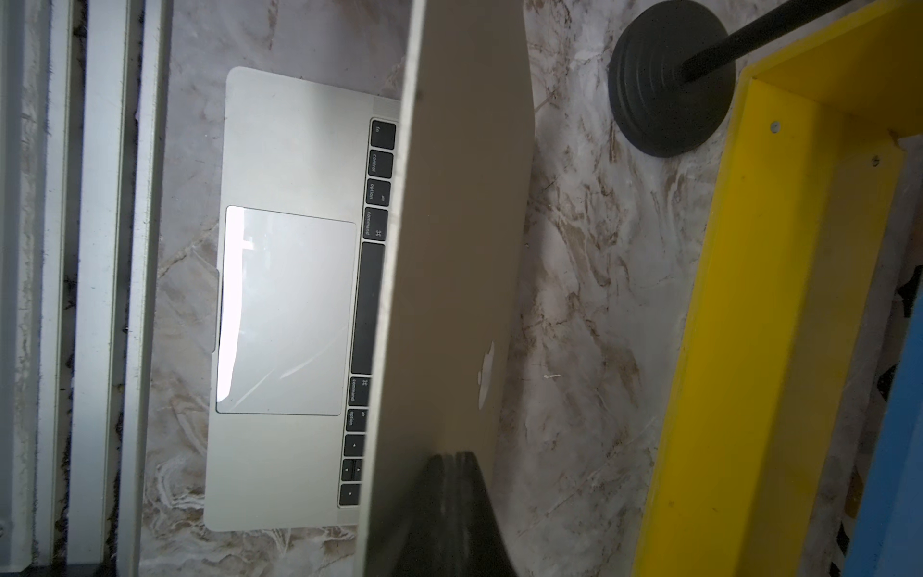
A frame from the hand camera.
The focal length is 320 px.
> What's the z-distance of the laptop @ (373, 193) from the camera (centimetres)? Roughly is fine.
24 centimetres
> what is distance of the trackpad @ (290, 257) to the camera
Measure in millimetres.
235 millimetres
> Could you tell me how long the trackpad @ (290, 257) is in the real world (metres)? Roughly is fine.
0.14 metres
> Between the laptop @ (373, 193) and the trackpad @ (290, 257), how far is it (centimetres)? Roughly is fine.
7 centimetres
